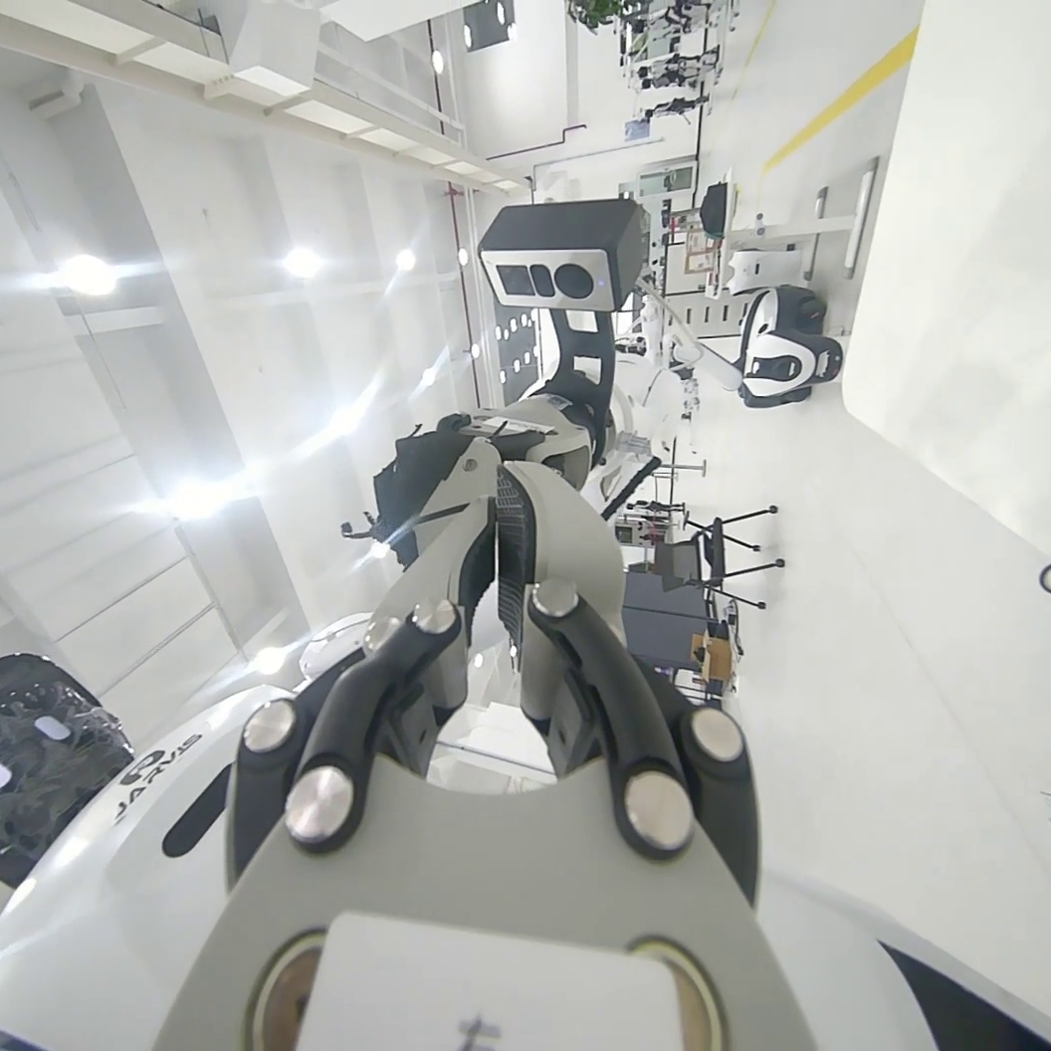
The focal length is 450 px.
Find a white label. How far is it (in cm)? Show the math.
Location: (395, 983)
Edges: (315, 982), (673, 982)
Apparent size = 673 - 315 = 358 px
Actual size ≈ 3.8 cm
Distance = focal length * actual size / apparent size = 450 * 3.8 / 358 = 4.8 cm
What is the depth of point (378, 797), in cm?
6.3
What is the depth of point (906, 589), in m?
1.597
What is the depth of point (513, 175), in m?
5.915
